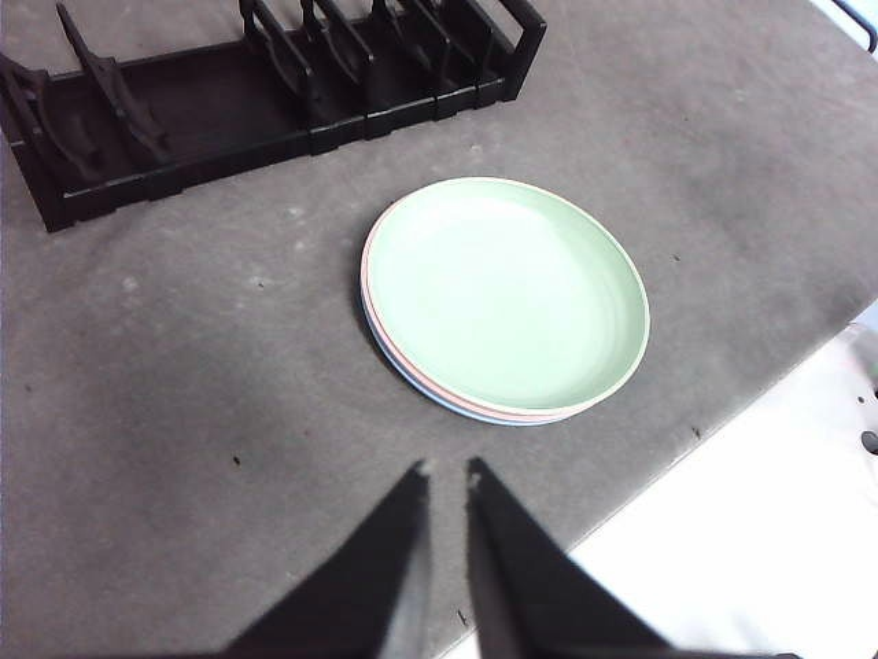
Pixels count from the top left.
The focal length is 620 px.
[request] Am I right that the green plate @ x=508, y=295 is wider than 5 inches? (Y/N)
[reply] Y
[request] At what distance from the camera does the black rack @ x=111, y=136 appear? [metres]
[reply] 0.441 metres, roughly.
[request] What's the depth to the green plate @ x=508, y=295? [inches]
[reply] It's roughly 18.3 inches from the lens.
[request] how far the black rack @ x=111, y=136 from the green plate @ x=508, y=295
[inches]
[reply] Somewhere around 12.0 inches.
